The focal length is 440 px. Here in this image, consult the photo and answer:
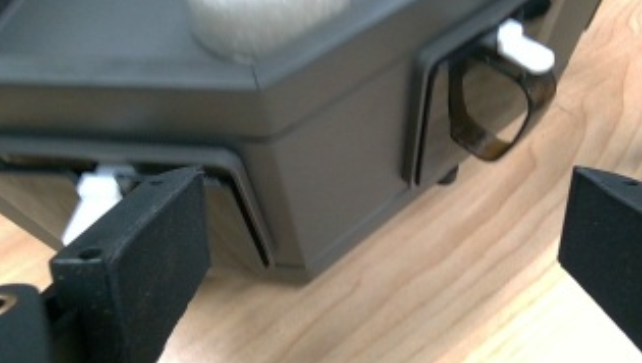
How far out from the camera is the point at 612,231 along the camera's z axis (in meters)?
0.080

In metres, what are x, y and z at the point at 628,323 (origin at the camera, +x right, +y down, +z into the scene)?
(0.055, 0.025, 0.077)

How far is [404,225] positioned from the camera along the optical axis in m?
0.280

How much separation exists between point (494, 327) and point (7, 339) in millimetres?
236

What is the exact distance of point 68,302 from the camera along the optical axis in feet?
0.214

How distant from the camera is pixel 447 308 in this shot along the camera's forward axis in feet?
0.797

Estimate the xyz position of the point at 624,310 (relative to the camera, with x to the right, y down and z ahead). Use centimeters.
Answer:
(5.5, 2.4, 7.8)

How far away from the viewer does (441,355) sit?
22.2 centimetres

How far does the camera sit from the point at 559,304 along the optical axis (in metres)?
0.259

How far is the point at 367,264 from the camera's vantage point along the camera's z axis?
254mm

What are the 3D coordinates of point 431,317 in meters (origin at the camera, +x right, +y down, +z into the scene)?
(0.059, 0.073, 0.238)

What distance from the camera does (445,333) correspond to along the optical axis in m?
0.232

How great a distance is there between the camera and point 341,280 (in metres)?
0.244

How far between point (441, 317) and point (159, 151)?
0.175 m
